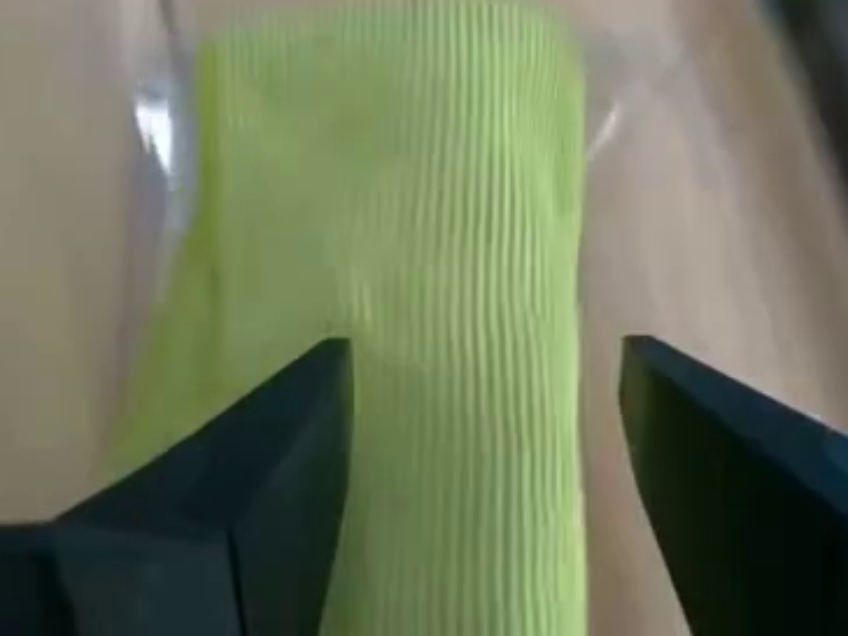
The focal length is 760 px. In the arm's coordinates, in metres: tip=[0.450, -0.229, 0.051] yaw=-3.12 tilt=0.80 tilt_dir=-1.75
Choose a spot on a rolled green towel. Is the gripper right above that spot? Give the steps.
Rolled green towel: at (390, 238)
Spot straight below the gripper: (479, 374)
Error right in the picture ≈ -0.014 m
Error up in the picture ≈ 0.021 m
Picture right, in the arm's axes = (cos(yaw), sin(yaw)) = (cos(-3.12), sin(-3.12)) = (-1.000, -0.022)
Picture up, in the arm's axes = (-sin(yaw), cos(yaw)) = (0.022, -1.000)
Move = error right × picture right + error up × picture up = -0.014 × (-1.000, -0.022) + 0.021 × (0.022, -1.000) = (0.014, -0.021) m
New position = tip + move = (0.450, -0.229) + (0.014, -0.021) = (0.464, -0.250) m
Length of the move = √(0.014² + (-0.021)²) = 0.025 m
Lined up (within 0.02 m)? 0.025 ≥ 0.02, so no
